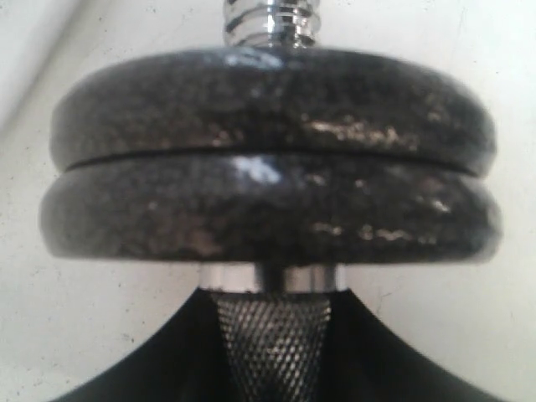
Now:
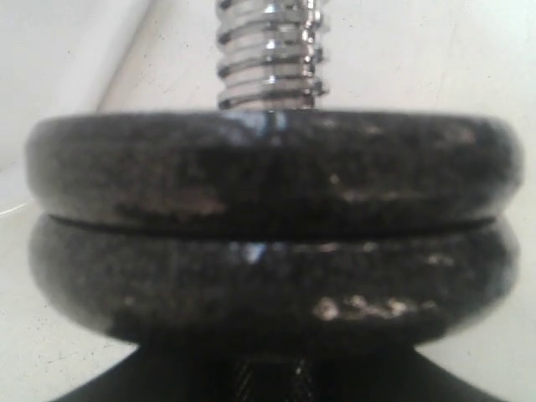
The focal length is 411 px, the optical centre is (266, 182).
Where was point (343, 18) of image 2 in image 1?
out of view
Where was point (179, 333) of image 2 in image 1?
on the gripper
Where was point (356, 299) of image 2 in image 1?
moved
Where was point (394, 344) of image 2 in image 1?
on the gripper
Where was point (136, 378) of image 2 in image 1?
on the gripper
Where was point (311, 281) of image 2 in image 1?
moved
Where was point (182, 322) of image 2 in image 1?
on the gripper
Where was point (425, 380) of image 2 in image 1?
on the gripper
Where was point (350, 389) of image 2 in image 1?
on the gripper
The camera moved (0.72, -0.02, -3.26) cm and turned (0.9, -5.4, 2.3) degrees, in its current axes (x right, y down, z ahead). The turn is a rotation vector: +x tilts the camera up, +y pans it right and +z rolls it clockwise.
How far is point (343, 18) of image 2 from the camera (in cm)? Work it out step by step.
Same point in image 1: out of view, so can't triangulate
Estimated depth: about 20.2 cm
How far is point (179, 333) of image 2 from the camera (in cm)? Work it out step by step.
Same point in image 1: it moves with the camera, so can't triangulate
Estimated depth: about 6.4 cm
